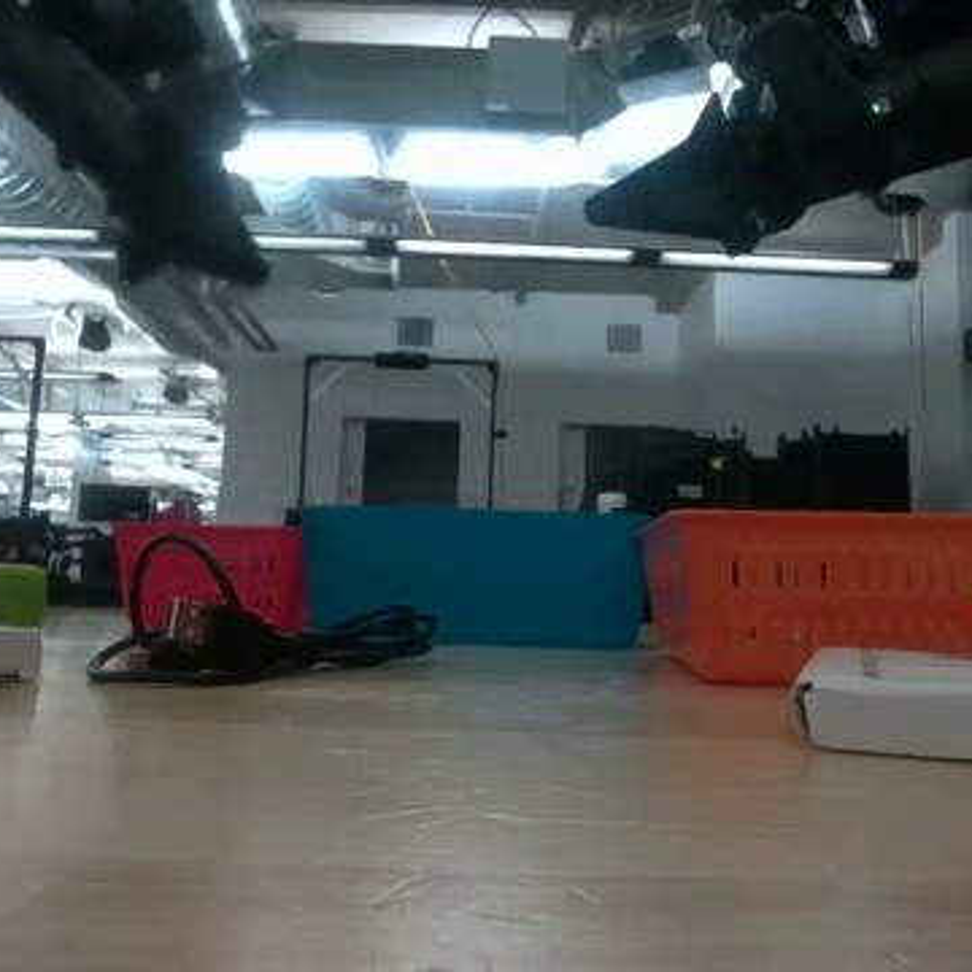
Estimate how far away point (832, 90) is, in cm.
34.3
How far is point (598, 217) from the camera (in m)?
0.442
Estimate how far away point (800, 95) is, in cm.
34.2
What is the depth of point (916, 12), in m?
0.416
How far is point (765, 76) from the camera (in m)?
0.344
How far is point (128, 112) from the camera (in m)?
0.469
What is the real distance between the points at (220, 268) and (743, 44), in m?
0.343
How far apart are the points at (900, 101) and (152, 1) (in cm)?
45.7
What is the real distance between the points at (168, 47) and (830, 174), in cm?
43.6
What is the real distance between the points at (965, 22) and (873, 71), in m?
0.068
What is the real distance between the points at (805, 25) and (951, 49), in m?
0.106
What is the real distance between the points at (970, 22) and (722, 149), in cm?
14.5
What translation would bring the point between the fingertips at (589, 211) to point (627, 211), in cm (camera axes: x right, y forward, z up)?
1.7, -1.1, -0.4
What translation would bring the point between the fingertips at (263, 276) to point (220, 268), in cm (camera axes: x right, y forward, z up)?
-2.7, -0.2, 0.5
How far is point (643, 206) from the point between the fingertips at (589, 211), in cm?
2.9
